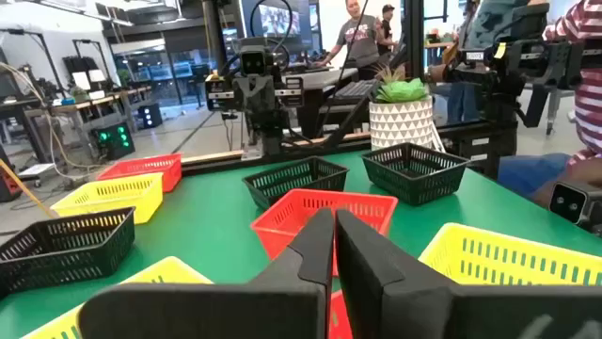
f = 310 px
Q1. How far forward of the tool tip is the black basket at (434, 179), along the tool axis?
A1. About 32.9cm

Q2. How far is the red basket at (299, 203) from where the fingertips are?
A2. About 33.2cm

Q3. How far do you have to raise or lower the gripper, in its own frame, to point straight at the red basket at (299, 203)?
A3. Down: 13.7cm

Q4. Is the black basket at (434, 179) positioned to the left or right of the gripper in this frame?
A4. Right

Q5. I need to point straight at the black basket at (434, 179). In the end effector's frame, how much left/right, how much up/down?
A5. Right: 18.4cm / down: 10.9cm

